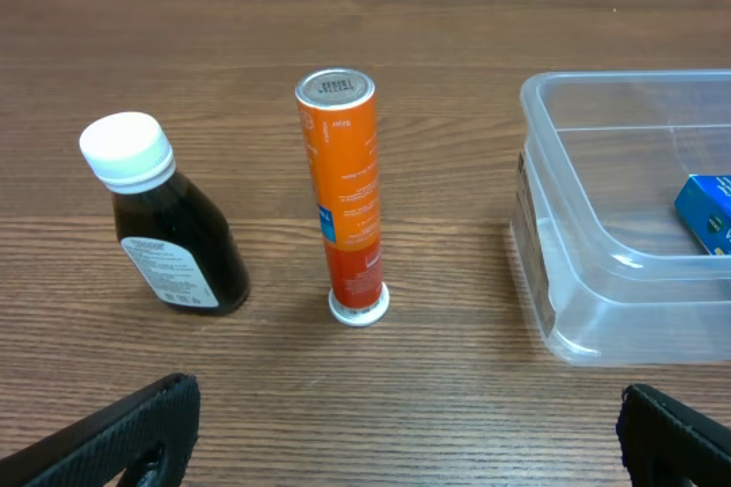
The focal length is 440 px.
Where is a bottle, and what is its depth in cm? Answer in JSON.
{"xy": [176, 241], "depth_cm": 20.0}
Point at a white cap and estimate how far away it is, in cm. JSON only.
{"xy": [125, 144], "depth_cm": 16.9}
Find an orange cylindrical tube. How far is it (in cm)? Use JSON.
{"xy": [335, 92], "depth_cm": 14.9}
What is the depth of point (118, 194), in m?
0.18
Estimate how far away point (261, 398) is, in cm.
21.6
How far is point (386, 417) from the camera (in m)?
0.21
